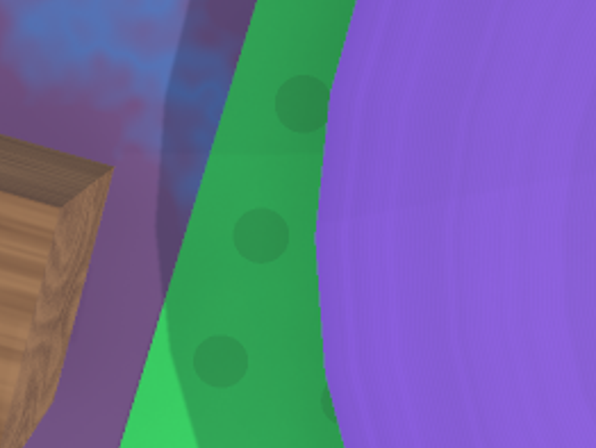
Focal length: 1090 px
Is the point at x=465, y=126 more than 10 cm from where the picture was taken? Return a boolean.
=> true
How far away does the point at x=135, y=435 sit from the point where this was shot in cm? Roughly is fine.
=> 20 cm
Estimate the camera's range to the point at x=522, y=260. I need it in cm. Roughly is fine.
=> 19 cm
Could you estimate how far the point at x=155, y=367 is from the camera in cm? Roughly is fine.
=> 20 cm
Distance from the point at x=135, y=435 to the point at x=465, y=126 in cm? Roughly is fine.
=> 8 cm
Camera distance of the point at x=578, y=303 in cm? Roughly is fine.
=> 19 cm
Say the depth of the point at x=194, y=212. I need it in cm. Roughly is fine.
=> 20 cm
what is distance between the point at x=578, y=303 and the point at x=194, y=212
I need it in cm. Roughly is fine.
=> 7 cm
